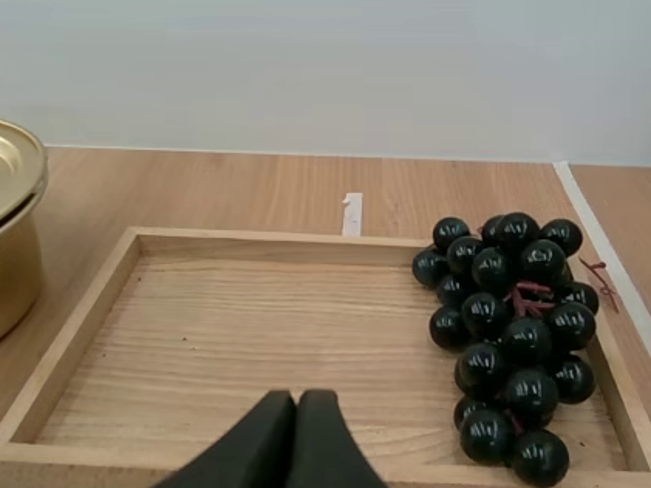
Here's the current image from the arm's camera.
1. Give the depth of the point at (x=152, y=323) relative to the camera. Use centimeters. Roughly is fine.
About 31 cm
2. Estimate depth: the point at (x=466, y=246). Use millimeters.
About 297 mm
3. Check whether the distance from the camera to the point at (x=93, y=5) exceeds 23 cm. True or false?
True
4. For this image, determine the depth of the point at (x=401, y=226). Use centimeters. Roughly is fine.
About 40 cm
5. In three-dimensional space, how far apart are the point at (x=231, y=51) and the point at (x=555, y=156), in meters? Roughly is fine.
About 0.26 m
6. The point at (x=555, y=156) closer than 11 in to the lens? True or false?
False
